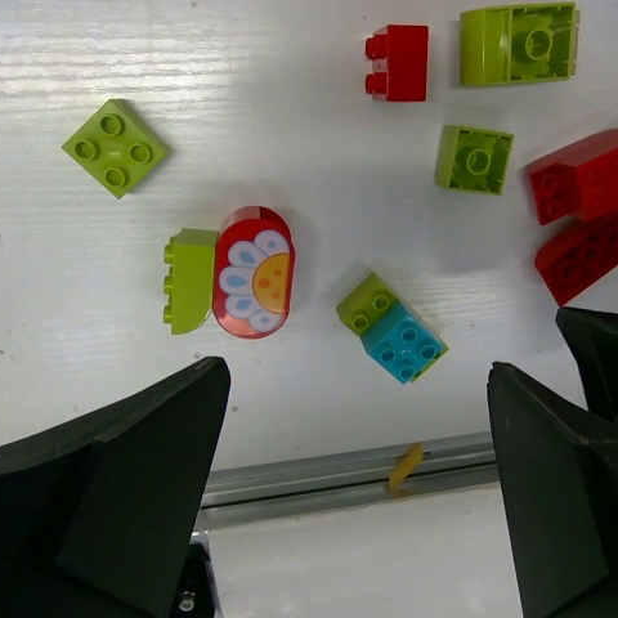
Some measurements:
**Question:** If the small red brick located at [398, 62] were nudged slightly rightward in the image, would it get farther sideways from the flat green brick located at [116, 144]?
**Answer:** yes

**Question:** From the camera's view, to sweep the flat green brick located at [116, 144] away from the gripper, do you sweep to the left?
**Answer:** yes

